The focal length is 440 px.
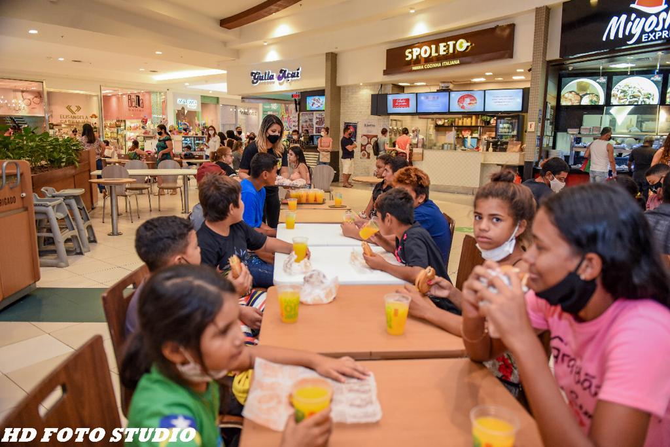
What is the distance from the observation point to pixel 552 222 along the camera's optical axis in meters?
1.03

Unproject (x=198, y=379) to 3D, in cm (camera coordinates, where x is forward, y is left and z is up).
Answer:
(107, 33, -38)

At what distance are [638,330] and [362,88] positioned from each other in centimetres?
1244

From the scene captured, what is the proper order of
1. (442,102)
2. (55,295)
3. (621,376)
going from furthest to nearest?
1. (442,102)
2. (55,295)
3. (621,376)

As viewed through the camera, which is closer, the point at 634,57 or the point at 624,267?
the point at 624,267

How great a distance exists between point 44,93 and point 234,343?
65.1 ft

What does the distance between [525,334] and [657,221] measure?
2.41m

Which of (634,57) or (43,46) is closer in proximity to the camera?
(634,57)

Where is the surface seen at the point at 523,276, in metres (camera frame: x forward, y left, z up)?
(1.19, -0.51, -0.14)

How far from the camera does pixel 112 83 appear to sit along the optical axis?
18.9 m

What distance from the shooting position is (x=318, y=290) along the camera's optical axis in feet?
6.21

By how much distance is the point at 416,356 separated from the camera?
4.90 ft

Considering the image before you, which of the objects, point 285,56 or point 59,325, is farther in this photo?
point 285,56

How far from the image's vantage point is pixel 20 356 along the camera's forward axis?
3.03 m

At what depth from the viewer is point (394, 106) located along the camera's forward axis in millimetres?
11844

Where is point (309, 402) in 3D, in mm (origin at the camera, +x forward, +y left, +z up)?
(991, 57, -404)

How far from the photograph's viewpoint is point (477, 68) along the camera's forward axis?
9422 mm

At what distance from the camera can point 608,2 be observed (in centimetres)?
689

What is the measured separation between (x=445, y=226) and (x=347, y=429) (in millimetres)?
2174

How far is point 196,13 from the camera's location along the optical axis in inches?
449

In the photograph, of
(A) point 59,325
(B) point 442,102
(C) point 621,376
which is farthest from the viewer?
(B) point 442,102

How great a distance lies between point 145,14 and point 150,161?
3962 mm

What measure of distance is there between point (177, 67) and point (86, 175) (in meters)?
9.27
